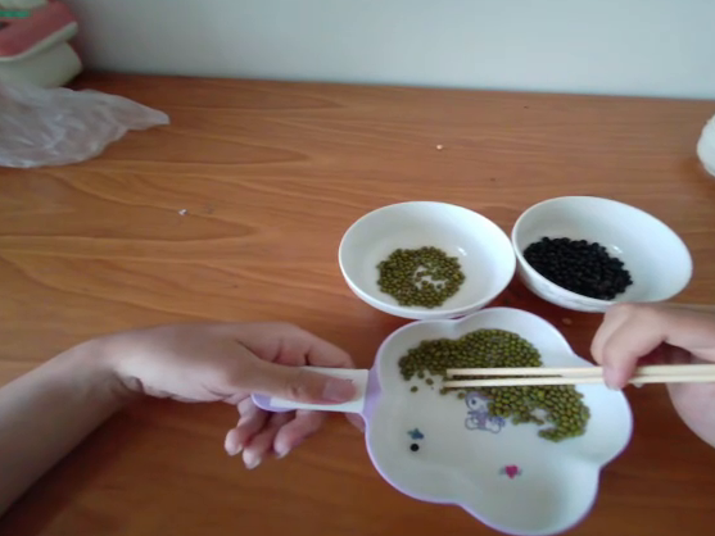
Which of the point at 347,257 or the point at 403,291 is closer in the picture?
the point at 347,257

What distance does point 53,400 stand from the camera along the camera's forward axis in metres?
0.219

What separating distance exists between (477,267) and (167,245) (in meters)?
0.256

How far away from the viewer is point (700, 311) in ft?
0.533

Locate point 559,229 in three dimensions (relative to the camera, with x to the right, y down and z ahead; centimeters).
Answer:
(16.7, -4.3, 31.2)

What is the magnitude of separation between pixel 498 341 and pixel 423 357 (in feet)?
0.181

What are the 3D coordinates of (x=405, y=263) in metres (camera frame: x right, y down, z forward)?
(0.039, -0.005, 0.312)

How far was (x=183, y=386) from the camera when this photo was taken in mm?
208

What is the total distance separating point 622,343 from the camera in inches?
6.78

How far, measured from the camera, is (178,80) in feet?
1.710

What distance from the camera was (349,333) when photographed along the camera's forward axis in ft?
0.915

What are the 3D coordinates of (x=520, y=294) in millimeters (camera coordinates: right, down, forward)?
(126, 27, 298)

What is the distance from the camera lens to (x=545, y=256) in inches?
11.84

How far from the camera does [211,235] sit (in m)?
0.352

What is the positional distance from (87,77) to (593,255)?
67.8 centimetres

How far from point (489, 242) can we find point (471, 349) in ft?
0.325

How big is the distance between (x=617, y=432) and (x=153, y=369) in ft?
0.810

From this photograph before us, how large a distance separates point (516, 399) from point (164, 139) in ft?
1.522

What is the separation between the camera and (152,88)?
504 mm
